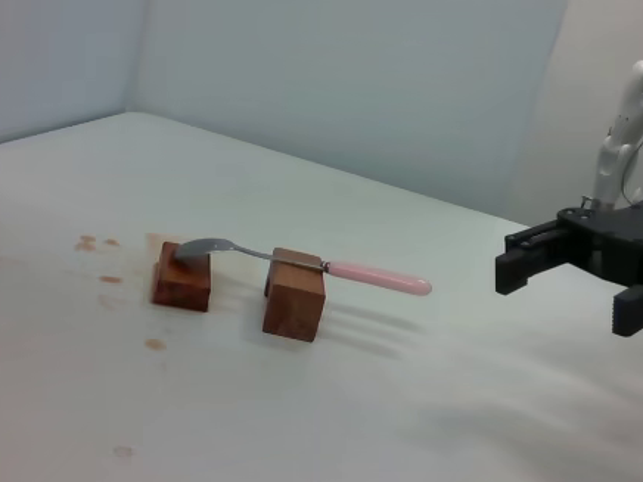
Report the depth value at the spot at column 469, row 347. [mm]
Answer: In camera coordinates, the spot at column 469, row 347 has a depth of 572 millimeters.
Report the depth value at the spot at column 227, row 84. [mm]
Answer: In camera coordinates, the spot at column 227, row 84 has a depth of 977 millimeters.
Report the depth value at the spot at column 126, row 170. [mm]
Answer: In camera coordinates, the spot at column 126, row 170 has a depth of 766 millimeters.
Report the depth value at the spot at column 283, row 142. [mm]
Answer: In camera coordinates, the spot at column 283, row 142 has a depth of 979 millimeters.
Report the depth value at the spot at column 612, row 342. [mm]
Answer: In camera coordinates, the spot at column 612, row 342 has a depth of 641 millimeters.
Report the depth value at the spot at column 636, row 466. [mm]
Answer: In camera coordinates, the spot at column 636, row 466 has a depth of 475 millimeters.
